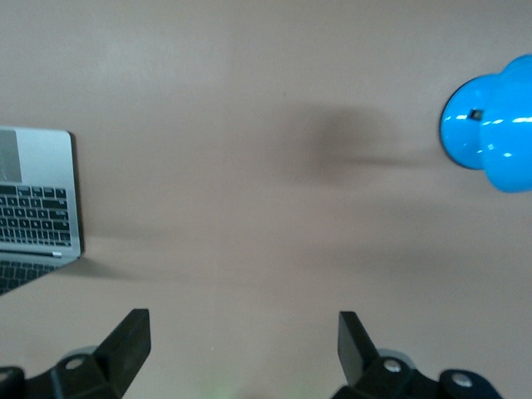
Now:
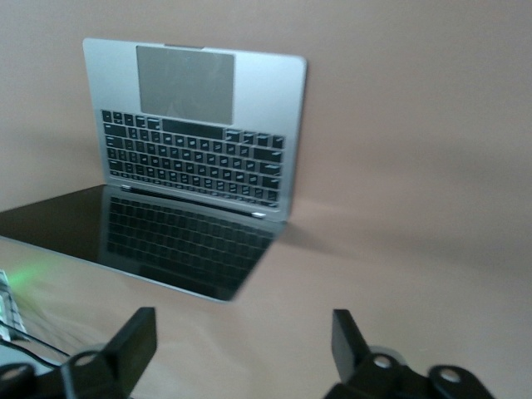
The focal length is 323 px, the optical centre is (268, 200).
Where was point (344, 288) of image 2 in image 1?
[139, 306]
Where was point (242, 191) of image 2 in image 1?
[38, 236]
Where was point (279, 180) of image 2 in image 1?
[68, 223]
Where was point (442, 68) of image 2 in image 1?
[163, 135]
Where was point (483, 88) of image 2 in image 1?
[190, 147]
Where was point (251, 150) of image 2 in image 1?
[41, 201]
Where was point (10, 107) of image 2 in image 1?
out of view
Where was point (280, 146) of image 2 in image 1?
[64, 196]
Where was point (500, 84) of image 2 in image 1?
[200, 144]
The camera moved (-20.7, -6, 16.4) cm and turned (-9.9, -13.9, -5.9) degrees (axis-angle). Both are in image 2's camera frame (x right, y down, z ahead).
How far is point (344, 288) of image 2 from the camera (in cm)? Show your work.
In image 1: (139, 306)
Lens distortion: small
Without the rotation = (139, 306) rotated by (9.9, 13.9, 5.9) degrees = (220, 234)
Parallax in x = 220 - 344 = -124 px
Pixels from centre = 220 - 268 = -48 px
Depth = (focal length * move right - pixels from centre * move ahead) / parallax = (323 * (-20.7) - (-48) * 16.4) / (-124) = (-6686.1 - (-787.2)) / (-124) = -5898.9 / (-124) = 47.6 cm
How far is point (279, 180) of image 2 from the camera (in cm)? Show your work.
In image 1: (68, 223)
Lens distortion: small
Without the rotation = (68, 223) rotated by (9.9, 13.9, 5.9) degrees = (164, 153)
Parallax in x = 164 - 279 = -115 px
Pixels from centre = 164 - 268 = -104 px
Depth = (focal length * move right - pixels from centre * move ahead) / parallax = (323 * (-20.7) - (-104) * 16.4) / (-115) = (-6686.1 - (-1705.6)) / (-115) = -4980.5 / (-115) = 43.3 cm
